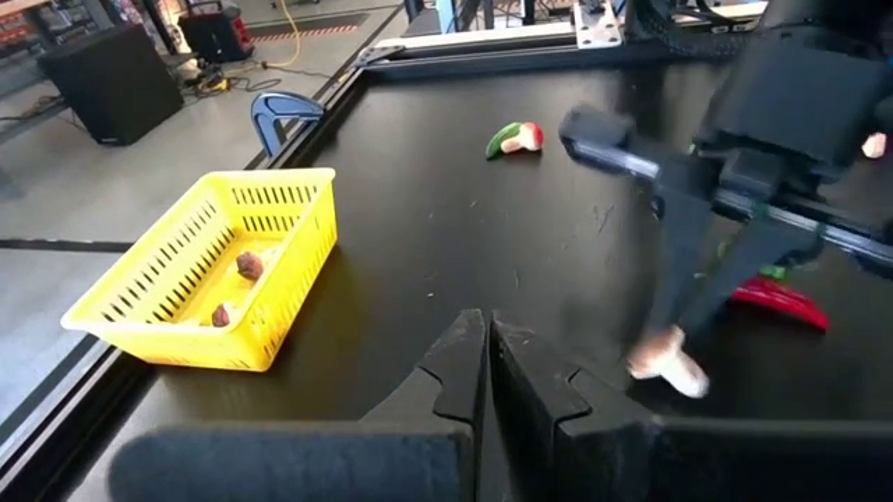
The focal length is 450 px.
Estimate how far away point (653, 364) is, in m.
0.21
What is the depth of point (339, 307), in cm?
29.7
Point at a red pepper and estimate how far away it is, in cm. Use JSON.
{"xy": [761, 292], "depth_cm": 23.8}
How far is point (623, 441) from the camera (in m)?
0.04
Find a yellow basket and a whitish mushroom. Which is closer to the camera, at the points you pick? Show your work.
Yellow basket: at (261, 211), depth ≈ 35.3 cm
Whitish mushroom: at (659, 360), depth ≈ 20.7 cm
Depths: 20.7 < 35.3
Answer: whitish mushroom
